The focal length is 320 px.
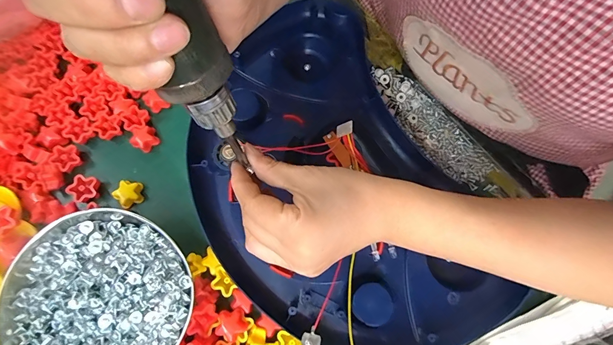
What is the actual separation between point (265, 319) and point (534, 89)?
10.43 inches

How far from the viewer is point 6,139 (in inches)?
11.64

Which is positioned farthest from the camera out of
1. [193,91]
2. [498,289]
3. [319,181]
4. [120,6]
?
[498,289]

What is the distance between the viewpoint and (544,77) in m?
0.186

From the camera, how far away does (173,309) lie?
9.52 inches

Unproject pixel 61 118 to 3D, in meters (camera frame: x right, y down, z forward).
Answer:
(-0.242, -0.053, 0.316)

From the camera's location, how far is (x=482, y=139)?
1.111 feet

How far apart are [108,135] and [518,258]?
14.11 inches

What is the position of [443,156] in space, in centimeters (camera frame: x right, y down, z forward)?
(14.2, -1.7, 33.2)

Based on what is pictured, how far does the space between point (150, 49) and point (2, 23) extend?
0.295 meters

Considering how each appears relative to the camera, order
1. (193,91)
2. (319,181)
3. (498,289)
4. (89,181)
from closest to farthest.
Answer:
(193,91) → (319,181) → (498,289) → (89,181)

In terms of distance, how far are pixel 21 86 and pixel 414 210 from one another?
388 mm

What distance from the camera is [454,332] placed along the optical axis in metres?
0.258

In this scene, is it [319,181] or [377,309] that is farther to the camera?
[377,309]

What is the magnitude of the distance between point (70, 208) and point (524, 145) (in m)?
0.410

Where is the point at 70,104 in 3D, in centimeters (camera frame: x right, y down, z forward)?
(-23.6, -6.8, 32.1)

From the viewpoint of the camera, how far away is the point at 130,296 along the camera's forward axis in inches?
9.79

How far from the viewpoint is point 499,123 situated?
0.897 feet

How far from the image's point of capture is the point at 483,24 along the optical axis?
0.192 m

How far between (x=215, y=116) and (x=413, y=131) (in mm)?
233

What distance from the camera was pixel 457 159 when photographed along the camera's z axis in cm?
33.3

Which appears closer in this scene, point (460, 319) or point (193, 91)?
point (193, 91)

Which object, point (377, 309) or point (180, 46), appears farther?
point (377, 309)
